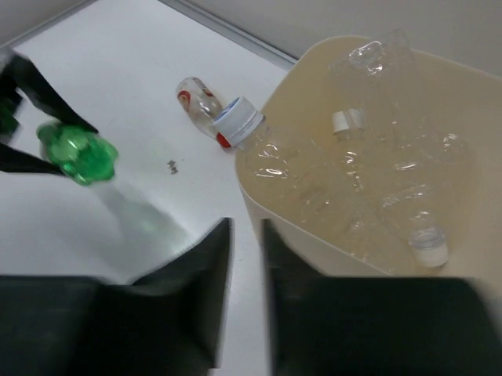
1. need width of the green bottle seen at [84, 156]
Approximately 5.7cm.
